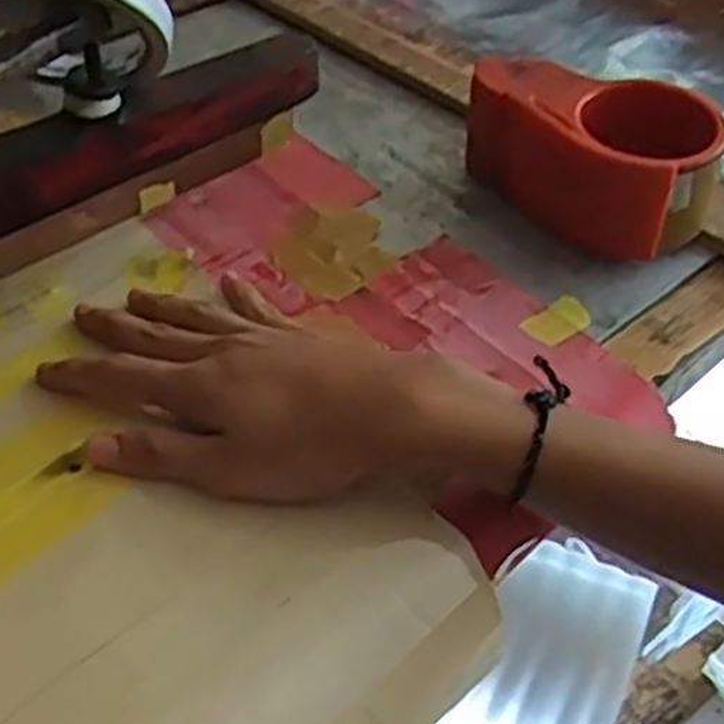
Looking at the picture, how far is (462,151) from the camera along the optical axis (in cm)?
59.5

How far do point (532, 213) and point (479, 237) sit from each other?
42 mm

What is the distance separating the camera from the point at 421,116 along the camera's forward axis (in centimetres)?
63.0

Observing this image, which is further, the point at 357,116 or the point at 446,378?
the point at 357,116

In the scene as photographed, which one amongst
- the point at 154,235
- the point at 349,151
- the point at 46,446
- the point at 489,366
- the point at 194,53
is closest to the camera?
the point at 46,446

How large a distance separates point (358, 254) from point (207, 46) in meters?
0.24

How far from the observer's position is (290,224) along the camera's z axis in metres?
0.54

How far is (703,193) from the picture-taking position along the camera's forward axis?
1.714ft

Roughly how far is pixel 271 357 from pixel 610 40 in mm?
392

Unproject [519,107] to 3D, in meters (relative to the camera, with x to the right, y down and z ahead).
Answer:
(0.081, -0.130, 0.529)

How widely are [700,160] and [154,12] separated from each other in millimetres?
259

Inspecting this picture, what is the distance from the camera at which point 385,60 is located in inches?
26.16

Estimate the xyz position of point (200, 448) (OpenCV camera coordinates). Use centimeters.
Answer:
(-6.4, 3.4, 40.3)

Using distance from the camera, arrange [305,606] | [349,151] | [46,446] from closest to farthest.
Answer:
[305,606]
[46,446]
[349,151]

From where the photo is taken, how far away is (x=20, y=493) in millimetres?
413

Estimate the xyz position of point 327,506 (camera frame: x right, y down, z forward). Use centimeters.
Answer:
(-1.3, 5.6, 39.4)

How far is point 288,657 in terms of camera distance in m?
0.36

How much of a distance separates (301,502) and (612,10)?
1.573ft

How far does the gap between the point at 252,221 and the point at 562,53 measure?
262 mm

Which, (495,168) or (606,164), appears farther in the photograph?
(495,168)

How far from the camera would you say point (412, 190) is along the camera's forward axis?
576 mm

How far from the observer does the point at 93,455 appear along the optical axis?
0.42 metres
